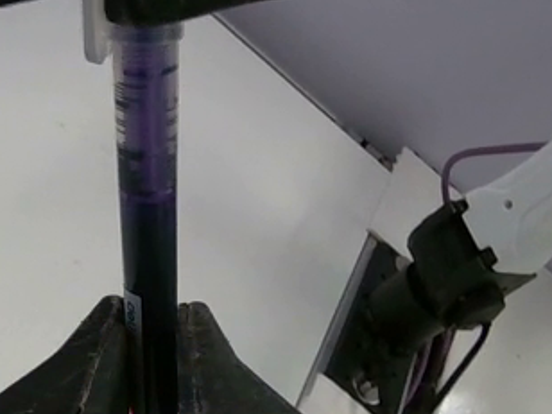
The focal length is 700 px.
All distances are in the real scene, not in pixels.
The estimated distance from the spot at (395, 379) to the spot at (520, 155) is 14 inches.
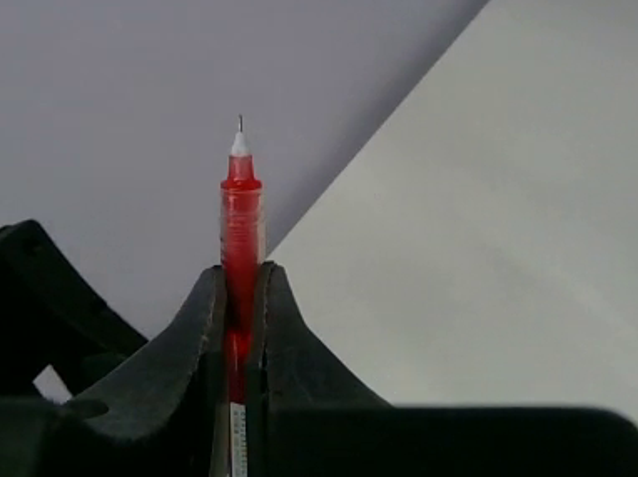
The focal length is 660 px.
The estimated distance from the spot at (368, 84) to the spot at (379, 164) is 3 inches.
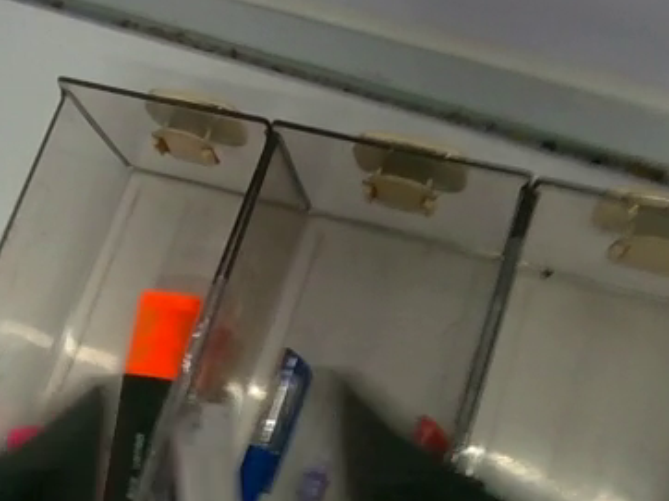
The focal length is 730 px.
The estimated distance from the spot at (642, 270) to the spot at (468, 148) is 3 inches.
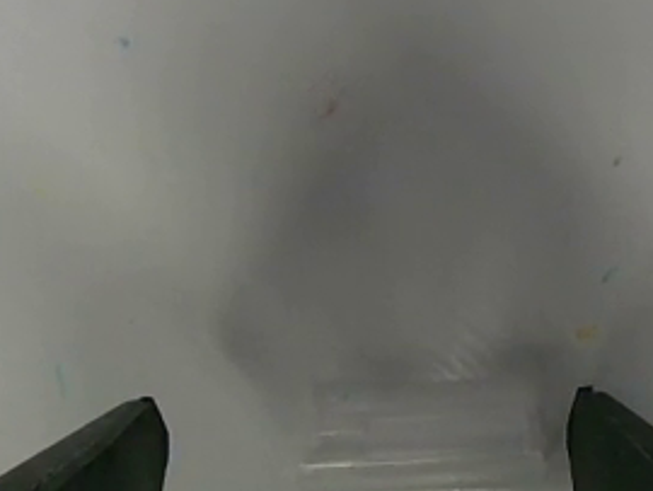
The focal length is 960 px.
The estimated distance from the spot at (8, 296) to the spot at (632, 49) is 5 inches.
